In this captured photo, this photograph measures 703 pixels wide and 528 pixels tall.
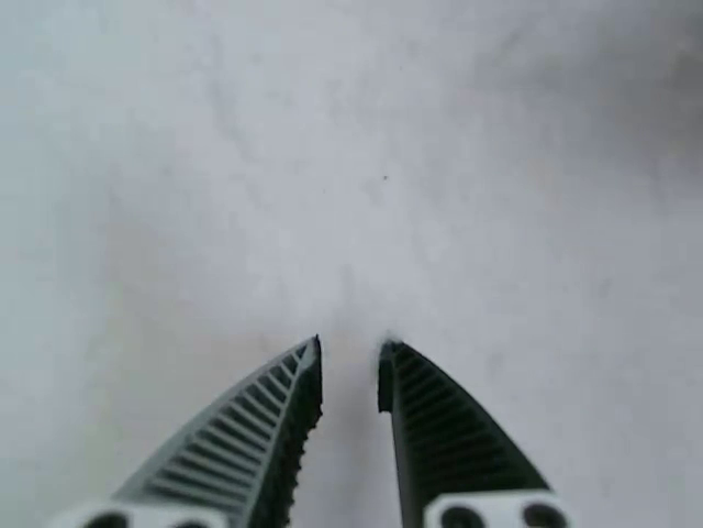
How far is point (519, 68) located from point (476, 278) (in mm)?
58

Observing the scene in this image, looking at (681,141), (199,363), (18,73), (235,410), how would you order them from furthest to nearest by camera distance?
(18,73), (199,363), (681,141), (235,410)

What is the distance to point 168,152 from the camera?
0.526 feet

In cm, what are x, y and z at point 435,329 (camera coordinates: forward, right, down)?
(13.2, 2.2, 1.7)

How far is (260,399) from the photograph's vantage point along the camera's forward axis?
0.103 metres

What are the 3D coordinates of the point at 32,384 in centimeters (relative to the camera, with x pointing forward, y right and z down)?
(16.3, -10.5, 3.9)

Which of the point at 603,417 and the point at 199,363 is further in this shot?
the point at 199,363

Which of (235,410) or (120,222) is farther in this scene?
(120,222)

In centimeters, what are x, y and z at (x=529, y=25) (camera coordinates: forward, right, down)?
(13.5, 4.8, -6.5)

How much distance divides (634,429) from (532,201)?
0.060 m

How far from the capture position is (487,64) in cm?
13.6

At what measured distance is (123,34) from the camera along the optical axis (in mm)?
171

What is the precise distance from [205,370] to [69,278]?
0.190 ft

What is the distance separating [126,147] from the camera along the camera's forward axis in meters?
0.165

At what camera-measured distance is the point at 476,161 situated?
0.134 metres

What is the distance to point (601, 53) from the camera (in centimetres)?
12.9

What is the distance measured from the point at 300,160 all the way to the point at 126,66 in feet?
0.241

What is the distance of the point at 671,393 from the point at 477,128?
3.17 inches

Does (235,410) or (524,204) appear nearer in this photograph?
(235,410)

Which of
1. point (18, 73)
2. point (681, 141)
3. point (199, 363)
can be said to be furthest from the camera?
point (18, 73)

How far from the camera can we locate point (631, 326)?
119 mm

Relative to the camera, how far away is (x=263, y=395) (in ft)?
0.343

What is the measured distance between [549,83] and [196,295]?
117mm
